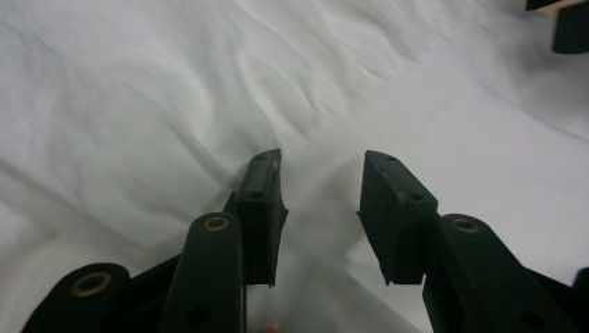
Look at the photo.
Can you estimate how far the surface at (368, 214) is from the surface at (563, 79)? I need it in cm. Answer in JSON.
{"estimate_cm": 22.2}

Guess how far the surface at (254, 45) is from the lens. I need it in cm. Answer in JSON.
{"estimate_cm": 18.6}

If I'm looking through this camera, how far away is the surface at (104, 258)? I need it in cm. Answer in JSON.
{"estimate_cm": 11.6}

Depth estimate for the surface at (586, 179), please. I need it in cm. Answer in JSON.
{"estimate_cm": 17.8}

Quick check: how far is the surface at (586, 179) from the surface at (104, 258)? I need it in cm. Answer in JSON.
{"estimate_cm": 25.6}

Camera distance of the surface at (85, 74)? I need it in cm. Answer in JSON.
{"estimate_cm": 16.3}

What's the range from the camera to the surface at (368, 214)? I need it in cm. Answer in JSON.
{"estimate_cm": 10.1}

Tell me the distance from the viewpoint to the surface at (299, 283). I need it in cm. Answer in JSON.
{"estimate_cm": 13.4}

